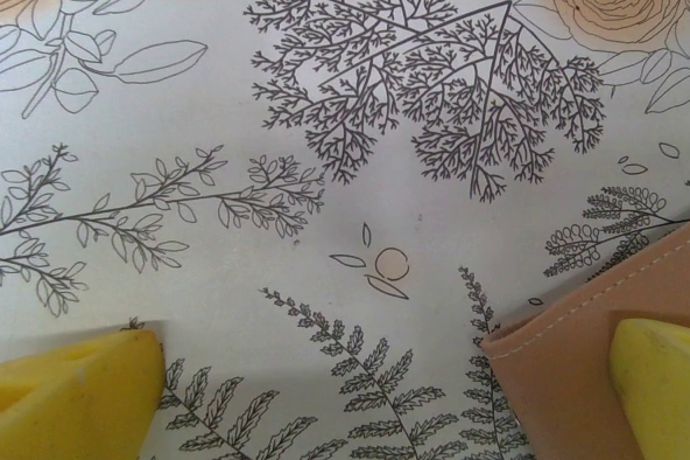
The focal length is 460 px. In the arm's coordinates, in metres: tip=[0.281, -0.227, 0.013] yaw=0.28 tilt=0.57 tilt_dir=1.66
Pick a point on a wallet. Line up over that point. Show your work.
Wallet: at (688, 279)
Where the gripper would land: (382, 341)
Error right in the image: about 0.063 m
Error up in the image: about 0.012 m
Image right, in the arm's axes = (cos(yaw), sin(yaw)) = (cos(0.28), sin(0.28)) = (0.961, 0.276)
Image up, in the arm's axes = (-sin(yaw), cos(yaw)) = (-0.276, 0.961)
Move = error right * image right + error up * image up = 0.063 * (0.961, 0.276) + 0.012 * (-0.276, 0.961) = (0.057, 0.029) m
Goal = tip + move = (0.281, -0.227) + (0.057, 0.029) = (0.338, -0.198) m
Length of the move = sqrt(0.057^2 + 0.029^2) = 0.064 m
Lined up before moving (within 0.02 m)? 0.064 >= 0.02, so no
